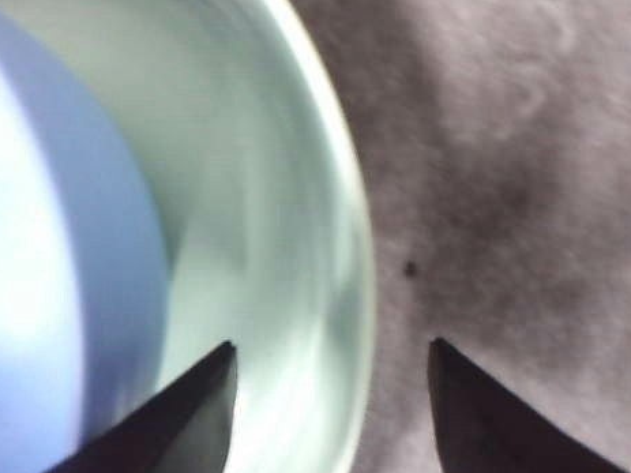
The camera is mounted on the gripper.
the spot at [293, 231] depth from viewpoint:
14.0 cm.
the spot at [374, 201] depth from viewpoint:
13.3 cm.
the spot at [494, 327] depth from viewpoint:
12.7 cm.
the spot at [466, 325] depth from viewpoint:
12.9 cm.
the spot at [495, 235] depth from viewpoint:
12.4 cm.
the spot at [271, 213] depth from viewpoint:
14.1 cm.
